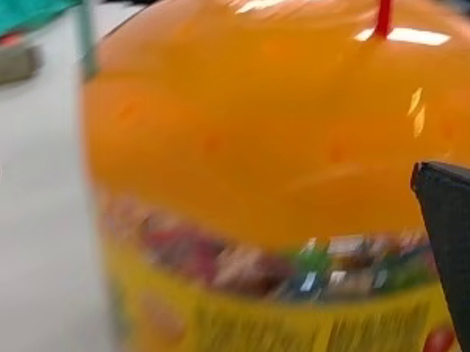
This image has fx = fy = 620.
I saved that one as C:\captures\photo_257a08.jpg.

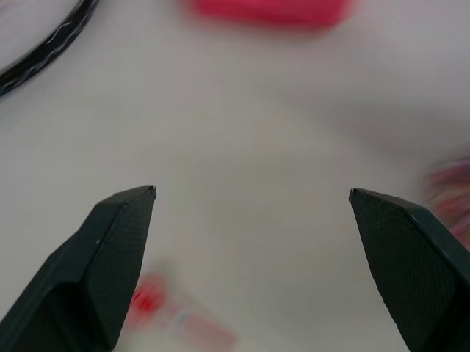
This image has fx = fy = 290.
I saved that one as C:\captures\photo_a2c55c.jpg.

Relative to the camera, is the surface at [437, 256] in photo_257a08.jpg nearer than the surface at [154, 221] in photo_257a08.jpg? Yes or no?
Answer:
yes
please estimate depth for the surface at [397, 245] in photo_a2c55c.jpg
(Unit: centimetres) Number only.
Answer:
7.4
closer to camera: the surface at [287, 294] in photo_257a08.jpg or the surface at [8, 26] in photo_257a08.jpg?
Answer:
surface at [287, 294] in photo_257a08.jpg
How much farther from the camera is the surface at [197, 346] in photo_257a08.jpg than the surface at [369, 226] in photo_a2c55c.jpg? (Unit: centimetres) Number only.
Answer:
8.9
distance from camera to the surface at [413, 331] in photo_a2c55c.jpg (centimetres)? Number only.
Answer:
6.7
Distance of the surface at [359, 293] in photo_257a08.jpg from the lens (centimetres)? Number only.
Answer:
15.7
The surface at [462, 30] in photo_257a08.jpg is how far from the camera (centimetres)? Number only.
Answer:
16.6
